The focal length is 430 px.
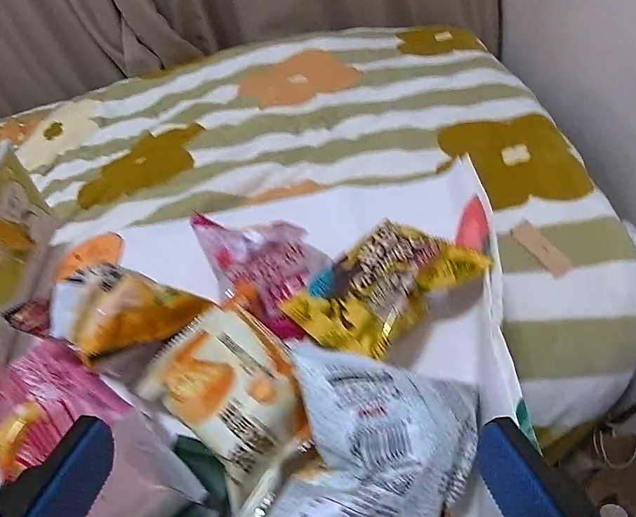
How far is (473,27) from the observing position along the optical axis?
1.093 metres

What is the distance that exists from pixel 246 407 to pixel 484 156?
1.880 feet

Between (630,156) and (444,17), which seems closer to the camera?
(630,156)

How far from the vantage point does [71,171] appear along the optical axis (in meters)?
0.856

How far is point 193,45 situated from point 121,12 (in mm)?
259

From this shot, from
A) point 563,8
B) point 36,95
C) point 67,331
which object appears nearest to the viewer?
point 67,331

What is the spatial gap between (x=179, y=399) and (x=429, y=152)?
1.872 feet

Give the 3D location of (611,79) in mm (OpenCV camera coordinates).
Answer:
(572, -359, 641)

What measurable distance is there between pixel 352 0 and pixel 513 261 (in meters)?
1.018

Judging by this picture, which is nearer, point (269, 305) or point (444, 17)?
point (269, 305)

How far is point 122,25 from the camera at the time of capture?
1085 millimetres

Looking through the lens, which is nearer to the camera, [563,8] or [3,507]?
[3,507]

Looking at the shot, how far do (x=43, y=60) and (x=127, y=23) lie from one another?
0.382m

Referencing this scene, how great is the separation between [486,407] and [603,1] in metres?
0.841

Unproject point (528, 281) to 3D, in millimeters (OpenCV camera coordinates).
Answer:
(249, 23, 468)

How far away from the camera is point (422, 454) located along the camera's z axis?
0.487ft

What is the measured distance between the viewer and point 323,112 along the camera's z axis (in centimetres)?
79.7

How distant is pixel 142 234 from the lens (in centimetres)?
37.0

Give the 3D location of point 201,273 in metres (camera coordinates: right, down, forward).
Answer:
(-0.088, 0.011, 0.320)

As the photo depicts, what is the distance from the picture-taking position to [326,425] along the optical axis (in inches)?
6.31

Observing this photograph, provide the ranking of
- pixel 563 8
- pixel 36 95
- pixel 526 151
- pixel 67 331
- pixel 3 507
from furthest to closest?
pixel 36 95, pixel 563 8, pixel 526 151, pixel 67 331, pixel 3 507

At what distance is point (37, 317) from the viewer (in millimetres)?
238

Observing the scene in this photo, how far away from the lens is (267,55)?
3.298 feet
